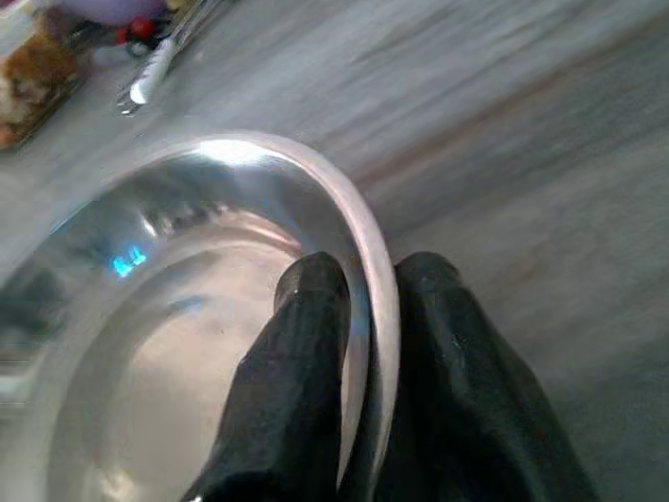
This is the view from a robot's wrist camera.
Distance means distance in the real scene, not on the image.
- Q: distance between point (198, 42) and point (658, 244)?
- Roughly 283 millimeters.
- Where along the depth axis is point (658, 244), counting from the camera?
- Roughly 82 millimeters.
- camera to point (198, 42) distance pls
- Roughly 278 millimeters.
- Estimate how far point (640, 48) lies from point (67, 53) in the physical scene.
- Roughly 429 millimeters.
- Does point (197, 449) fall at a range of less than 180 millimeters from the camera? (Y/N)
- Y.
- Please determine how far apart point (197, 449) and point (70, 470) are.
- Roughly 46 millimeters.
